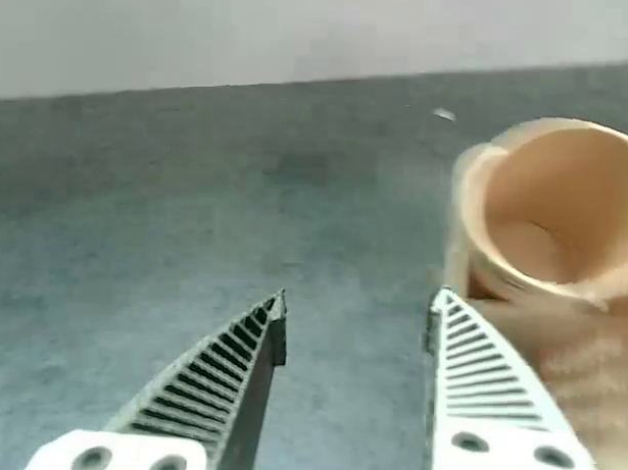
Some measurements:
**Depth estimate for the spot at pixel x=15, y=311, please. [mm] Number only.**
386

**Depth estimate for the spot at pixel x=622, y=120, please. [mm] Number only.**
400

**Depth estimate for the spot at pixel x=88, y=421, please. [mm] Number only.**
346

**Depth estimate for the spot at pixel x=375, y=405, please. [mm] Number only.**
332

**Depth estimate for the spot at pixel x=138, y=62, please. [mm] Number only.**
432

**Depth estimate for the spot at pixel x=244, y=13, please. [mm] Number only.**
382

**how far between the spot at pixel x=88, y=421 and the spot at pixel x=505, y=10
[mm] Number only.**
458

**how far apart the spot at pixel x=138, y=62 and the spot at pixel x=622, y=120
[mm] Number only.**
436

